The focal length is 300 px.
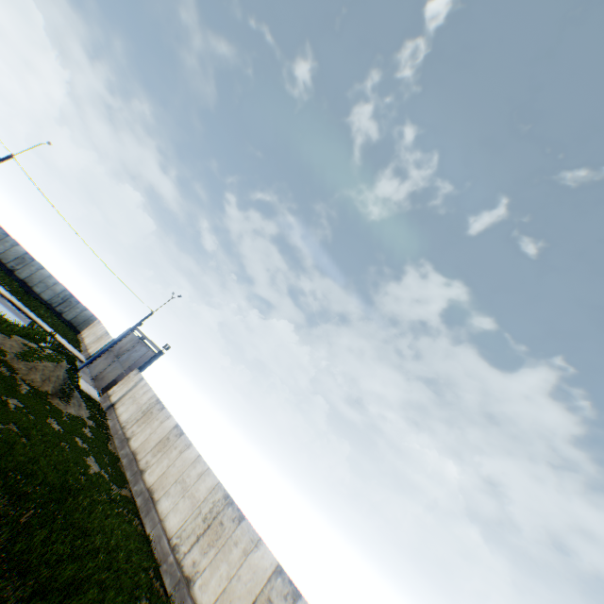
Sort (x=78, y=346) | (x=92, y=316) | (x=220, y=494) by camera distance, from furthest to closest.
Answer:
(x=92, y=316), (x=78, y=346), (x=220, y=494)

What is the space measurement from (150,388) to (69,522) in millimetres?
14085

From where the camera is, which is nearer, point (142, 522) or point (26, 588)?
point (26, 588)

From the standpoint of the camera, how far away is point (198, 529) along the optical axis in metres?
13.1

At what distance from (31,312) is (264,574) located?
34.3m

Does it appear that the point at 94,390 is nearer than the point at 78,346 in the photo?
Yes

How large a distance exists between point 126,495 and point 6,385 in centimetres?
788

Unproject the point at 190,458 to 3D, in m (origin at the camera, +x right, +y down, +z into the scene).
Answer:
(-6.11, 8.53, 16.50)

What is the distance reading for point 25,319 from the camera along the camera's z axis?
2806 centimetres

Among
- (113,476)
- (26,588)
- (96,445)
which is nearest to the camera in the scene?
(26,588)

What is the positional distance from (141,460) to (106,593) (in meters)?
9.64

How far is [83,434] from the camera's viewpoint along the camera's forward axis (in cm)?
1742

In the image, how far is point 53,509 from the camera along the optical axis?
1002 centimetres

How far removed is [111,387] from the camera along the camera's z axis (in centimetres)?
2673

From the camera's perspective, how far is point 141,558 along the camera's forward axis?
1199 cm

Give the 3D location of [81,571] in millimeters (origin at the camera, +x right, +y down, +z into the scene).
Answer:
(-6487, 7932, 8891)

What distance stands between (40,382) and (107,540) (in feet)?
36.1

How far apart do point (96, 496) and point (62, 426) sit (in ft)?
18.4

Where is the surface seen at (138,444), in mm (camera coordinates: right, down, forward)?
(-10386, 9069, 19156)

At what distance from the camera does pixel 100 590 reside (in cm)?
905

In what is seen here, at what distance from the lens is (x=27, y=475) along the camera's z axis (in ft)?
33.9

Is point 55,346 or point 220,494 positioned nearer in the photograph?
point 220,494

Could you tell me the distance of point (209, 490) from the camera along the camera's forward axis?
1445 centimetres
